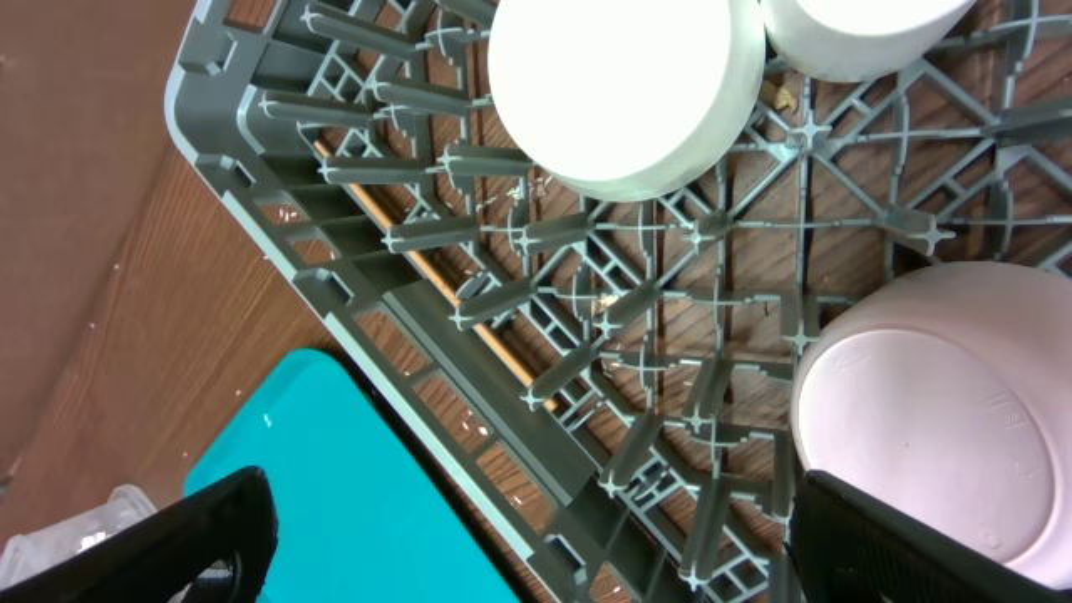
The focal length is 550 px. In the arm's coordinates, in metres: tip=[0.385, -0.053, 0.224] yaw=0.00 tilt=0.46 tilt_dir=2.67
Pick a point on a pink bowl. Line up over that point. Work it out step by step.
Pink bowl: pixel (932, 416)
Going straight down, the gripper lands at: (701, 281)
Gap right in the picture ≈ 0.088 m
Gap up in the picture ≈ -0.021 m
Picture right, in the arm's axes = (cos(yaw), sin(yaw)) = (cos(0.00), sin(0.00)) = (1.000, 0.000)
Picture up, in the arm's axes = (-sin(yaw), cos(yaw)) = (0.000, 1.000)
Move = gap right * picture right + gap up * picture up = 0.088 * (1.000, 0.000) + (-0.021) * (0.000, 1.000) = (0.088, -0.021) m
New position = tip + move = (0.385, -0.053) + (0.088, -0.021) = (0.473, -0.074) m
Distance to move = sqrt(0.088^2 + (-0.021)^2) = 0.090 m
Already lined up (within 0.02 m)? 0.090 >= 0.02, so no
